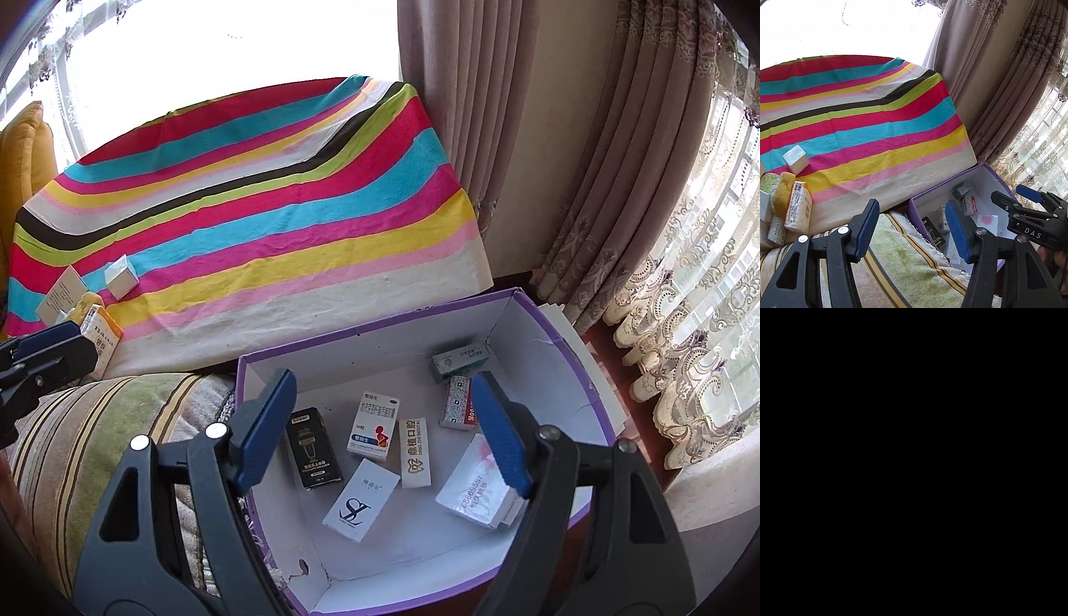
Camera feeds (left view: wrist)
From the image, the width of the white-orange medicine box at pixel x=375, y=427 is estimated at 0.041 metres.
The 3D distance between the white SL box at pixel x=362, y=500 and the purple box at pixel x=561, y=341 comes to 0.249 metres.
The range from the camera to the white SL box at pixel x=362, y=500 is 0.223 metres.
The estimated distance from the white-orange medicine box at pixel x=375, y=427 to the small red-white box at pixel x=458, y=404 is 0.094 metres.
